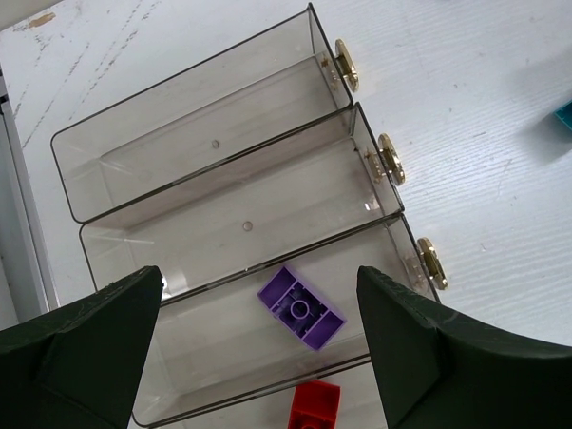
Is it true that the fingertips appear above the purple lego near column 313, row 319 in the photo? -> Yes.
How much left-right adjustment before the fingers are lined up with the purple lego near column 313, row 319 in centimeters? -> 3.7 centimeters right.
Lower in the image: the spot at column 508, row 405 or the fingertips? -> The spot at column 508, row 405.
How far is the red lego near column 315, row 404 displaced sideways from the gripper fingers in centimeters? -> 3.8 centimeters right.
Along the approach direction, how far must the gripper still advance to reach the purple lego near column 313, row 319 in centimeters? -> 4.0 centimeters.
